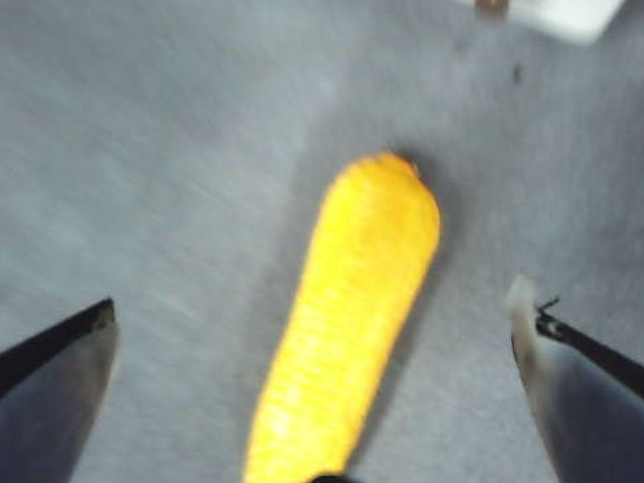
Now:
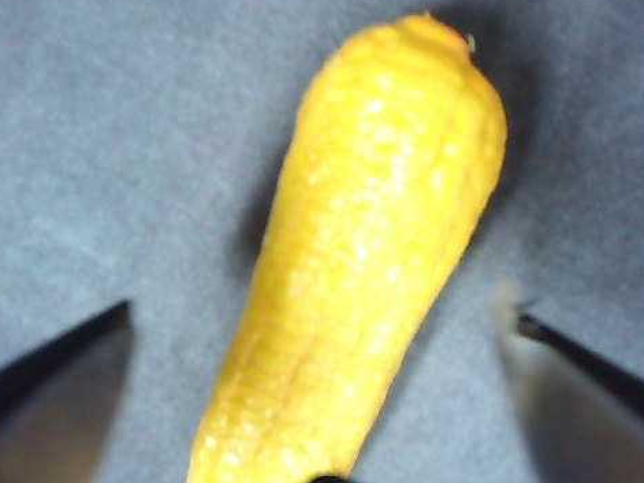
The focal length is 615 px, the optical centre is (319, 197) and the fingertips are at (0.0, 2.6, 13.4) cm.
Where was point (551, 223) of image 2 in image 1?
[479, 277]
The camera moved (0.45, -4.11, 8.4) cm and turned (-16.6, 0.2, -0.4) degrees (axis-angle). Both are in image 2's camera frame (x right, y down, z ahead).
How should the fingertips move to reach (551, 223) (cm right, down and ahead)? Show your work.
Match in image 1: (479, 277)
Lens distortion: small
With the camera's turn undone = (479, 277) rotated by (16.6, -0.2, 0.4) degrees = (477, 99)
Shift in y = 99 − 223 = -124 px
Pixels from centre = 99 − 197 = -98 px
Depth = (focal length × move down − pixels from centre × move ahead) ÷ shift = (615 × (-4.11) − (-98) × 8.4) ÷ (-124) = (-2527.65 − (-823.2)) ÷ (-124) = -1704.45 ÷ (-124) = 13.7 cm
Right of the camera = (x − centre x) × depth ÷ focal length = (551 − 319) × 13.7 ÷ 615 = 5.2 cm
Down from the camera = (y − centre y) × depth ÷ focal length = (223 − 197) × 13.7 ÷ 615 = 0.6 cm
From the fingertips = (right, down, depth) − fingertips = (5.2, 0.6, 13.7) − (0.0, 2.6, 13.4) = (5.2, -2.0, 0.3) cm
Would closing now pinch that exact spot? no
